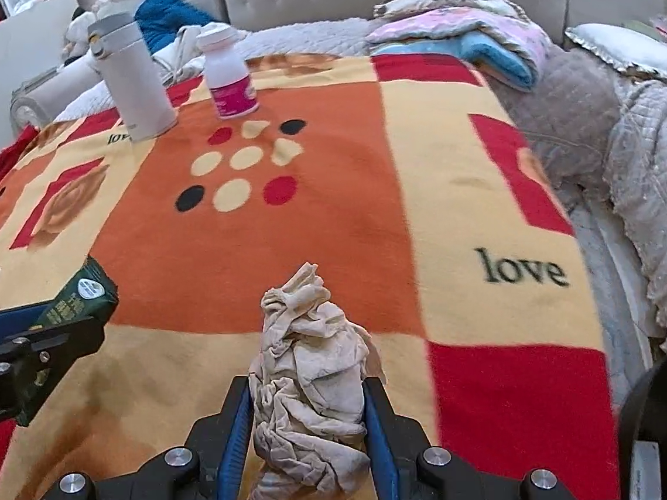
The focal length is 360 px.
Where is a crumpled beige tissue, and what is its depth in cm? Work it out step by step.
Pixel: (309, 390)
Opposite edges: (251, 399), (363, 413)
Size in the image = sqrt((363 - 251)**2 + (413 - 399)**2) = 113 px
True size ~ 3.4 cm
Distance from the camera = focal length * true size / size in the image = 360 * 3.4 / 113 = 10.8 cm
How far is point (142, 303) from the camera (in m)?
0.218
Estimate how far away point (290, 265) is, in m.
0.208
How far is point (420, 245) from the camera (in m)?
0.197
